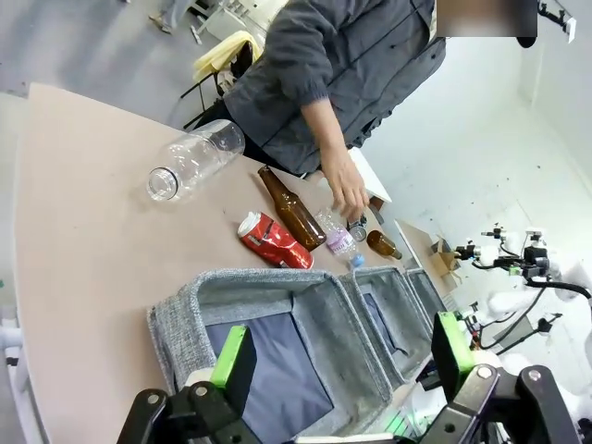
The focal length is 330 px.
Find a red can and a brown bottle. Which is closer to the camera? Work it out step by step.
Red can: pixel (262, 233), depth ≈ 49.8 cm
Brown bottle: pixel (299, 221), depth ≈ 62.1 cm
Compare the depths: 49.8 < 62.1
Closer: red can
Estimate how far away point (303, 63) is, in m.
0.567
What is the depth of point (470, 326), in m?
2.075
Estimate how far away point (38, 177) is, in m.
0.270
